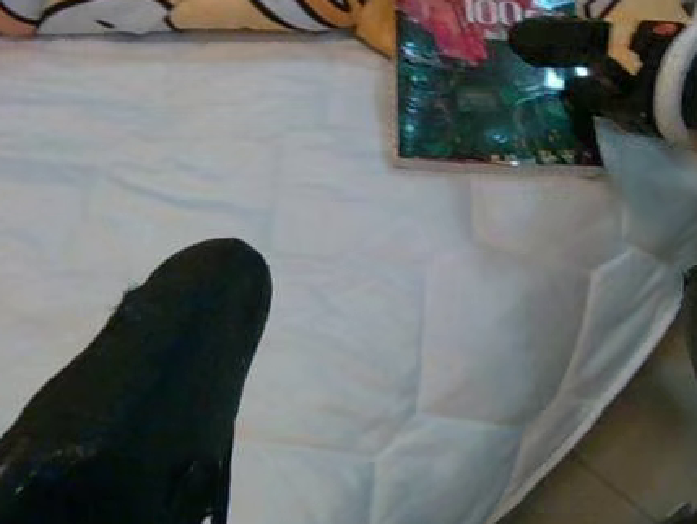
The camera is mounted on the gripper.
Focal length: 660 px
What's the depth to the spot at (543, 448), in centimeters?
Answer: 42.9 centimeters
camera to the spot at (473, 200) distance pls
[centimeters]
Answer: 41.8 centimeters
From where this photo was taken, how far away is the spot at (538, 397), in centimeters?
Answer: 41.3 centimeters
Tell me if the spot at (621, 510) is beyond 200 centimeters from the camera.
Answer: no
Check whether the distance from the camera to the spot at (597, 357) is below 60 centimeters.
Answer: yes
